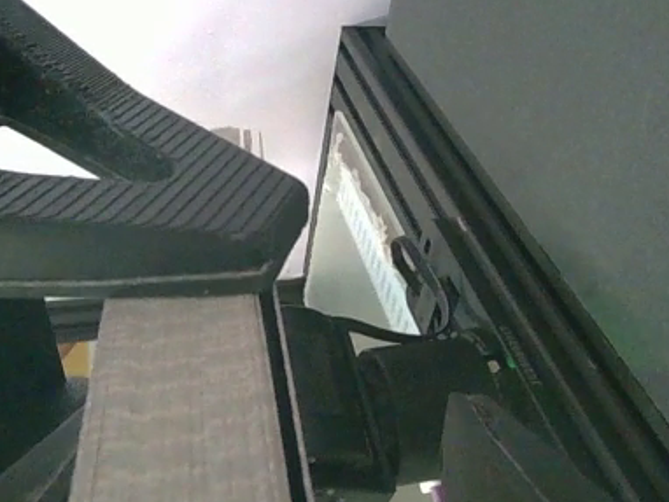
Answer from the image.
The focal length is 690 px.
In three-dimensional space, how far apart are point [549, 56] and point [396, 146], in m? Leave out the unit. 0.170
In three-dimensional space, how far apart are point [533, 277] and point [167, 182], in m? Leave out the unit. 0.268
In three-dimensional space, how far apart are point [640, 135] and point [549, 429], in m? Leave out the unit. 0.125
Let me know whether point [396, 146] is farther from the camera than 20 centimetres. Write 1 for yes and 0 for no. 1
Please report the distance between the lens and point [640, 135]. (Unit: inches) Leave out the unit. 9.7
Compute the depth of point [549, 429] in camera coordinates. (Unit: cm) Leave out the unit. 29.6
